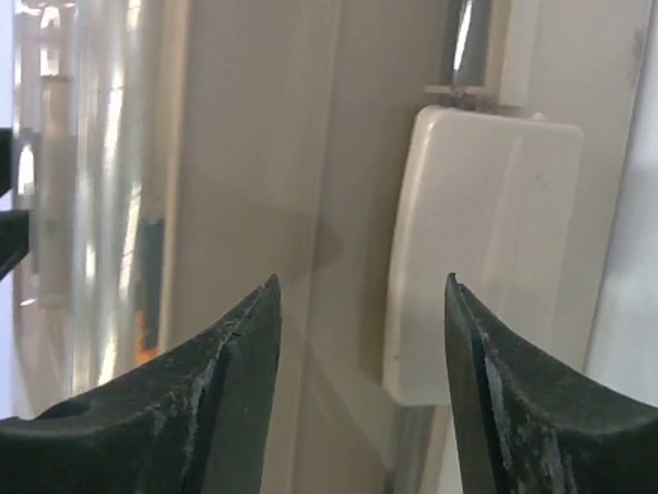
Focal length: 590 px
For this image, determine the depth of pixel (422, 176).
approx. 6.3 in
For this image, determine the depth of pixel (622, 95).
approx. 8.5 in
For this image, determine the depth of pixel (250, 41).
approx. 5.8 in
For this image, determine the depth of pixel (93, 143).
approx. 6.0 in
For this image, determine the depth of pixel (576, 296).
approx. 9.6 in
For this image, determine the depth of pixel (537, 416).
approx. 2.7 in
